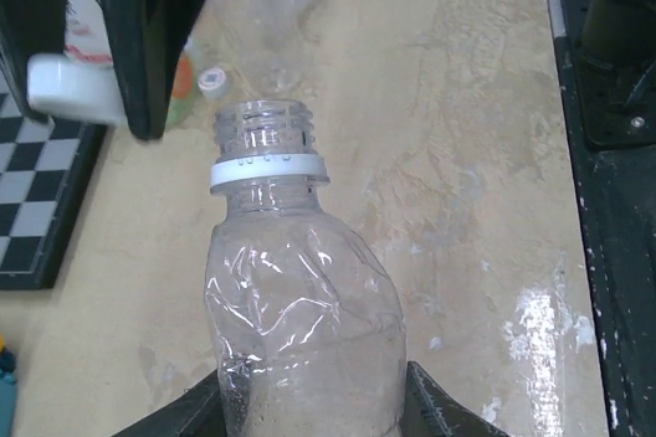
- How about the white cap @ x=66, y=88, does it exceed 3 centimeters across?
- No
